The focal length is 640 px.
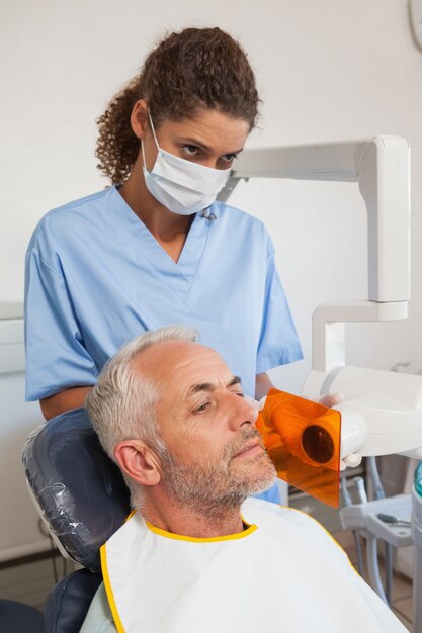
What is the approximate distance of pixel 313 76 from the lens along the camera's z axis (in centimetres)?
259

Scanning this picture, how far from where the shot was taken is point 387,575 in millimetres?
2035

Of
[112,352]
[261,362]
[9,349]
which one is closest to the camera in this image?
[112,352]

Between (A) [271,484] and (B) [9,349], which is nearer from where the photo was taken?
(A) [271,484]

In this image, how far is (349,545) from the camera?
288 cm

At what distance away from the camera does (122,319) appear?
1362mm

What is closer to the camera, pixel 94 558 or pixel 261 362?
pixel 94 558

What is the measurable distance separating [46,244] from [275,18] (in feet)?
5.34

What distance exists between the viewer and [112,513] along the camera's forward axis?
3.71 ft

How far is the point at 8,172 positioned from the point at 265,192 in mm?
983

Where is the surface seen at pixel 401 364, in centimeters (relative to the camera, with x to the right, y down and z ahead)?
(89, 22, 299)

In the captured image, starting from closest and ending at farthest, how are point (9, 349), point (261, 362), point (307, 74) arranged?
point (261, 362), point (9, 349), point (307, 74)

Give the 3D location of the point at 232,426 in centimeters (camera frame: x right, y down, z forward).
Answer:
(4, 19, 113)

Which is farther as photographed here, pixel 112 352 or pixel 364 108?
pixel 364 108

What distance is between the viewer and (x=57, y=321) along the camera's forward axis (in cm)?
134

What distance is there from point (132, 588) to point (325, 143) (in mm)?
783

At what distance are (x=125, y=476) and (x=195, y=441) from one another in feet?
0.50

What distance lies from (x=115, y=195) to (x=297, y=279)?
4.41 ft

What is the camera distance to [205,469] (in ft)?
3.67

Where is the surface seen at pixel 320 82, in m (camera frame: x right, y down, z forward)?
(0.45, -0.95, 2.61)

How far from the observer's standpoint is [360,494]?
2.10 metres

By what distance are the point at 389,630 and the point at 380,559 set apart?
1.74m

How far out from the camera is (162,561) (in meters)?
1.10
